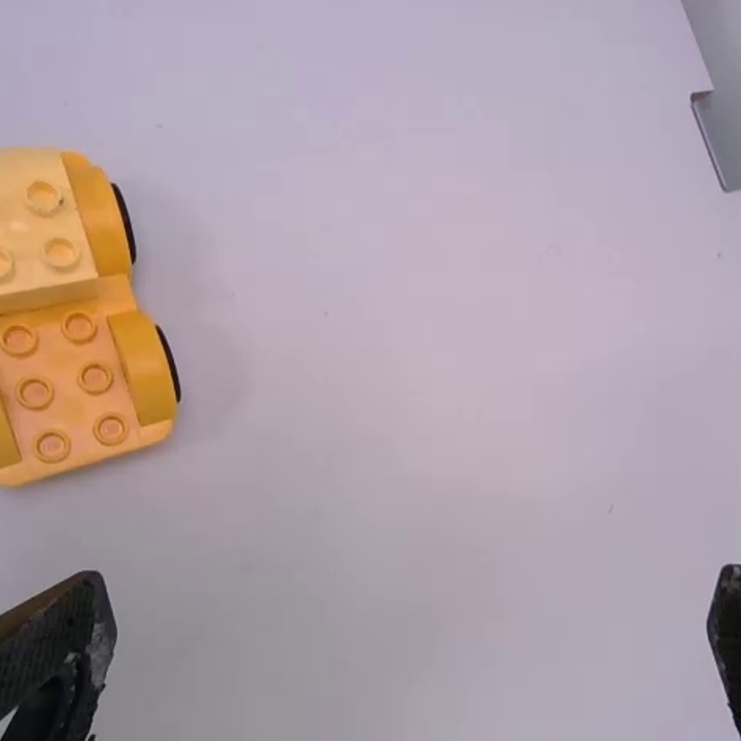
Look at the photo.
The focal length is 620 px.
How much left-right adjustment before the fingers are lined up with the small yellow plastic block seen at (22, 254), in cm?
10.3 centimetres left
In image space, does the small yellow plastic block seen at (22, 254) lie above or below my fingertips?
above
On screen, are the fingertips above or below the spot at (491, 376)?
below
